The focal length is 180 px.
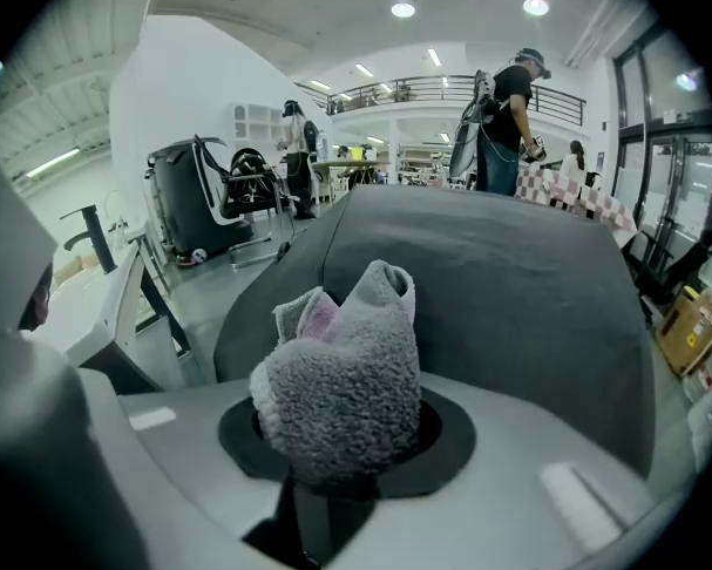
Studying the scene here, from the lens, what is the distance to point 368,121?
13.506ft

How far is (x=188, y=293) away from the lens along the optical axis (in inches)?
35.49

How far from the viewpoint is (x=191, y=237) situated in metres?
1.120

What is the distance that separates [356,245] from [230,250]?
1740mm

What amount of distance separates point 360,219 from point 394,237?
54 millimetres

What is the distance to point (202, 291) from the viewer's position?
931 millimetres

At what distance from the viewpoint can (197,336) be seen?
64.6 cm

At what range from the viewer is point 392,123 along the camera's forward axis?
12.742ft

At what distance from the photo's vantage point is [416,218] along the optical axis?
17.5 centimetres

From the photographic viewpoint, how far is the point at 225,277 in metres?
1.074

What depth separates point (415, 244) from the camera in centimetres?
15.1

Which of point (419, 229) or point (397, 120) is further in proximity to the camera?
point (397, 120)

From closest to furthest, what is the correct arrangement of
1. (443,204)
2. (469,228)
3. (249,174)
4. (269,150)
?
1. (469,228)
2. (443,204)
3. (249,174)
4. (269,150)

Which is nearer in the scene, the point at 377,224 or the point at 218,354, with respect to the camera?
the point at 377,224

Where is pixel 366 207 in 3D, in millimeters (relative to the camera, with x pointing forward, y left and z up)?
(210, -14, 98)

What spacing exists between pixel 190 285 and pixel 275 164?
8.717 ft

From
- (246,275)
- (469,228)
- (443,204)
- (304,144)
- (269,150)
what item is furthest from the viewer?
(269,150)

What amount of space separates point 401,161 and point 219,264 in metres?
5.674

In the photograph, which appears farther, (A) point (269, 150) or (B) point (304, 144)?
(A) point (269, 150)

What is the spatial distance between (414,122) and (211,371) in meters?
6.463

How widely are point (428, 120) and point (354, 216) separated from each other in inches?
235.46

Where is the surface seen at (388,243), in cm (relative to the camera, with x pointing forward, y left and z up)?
(15.9, -3.0, 3.8)

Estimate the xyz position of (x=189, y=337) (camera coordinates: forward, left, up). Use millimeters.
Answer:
(632, 778, -255)
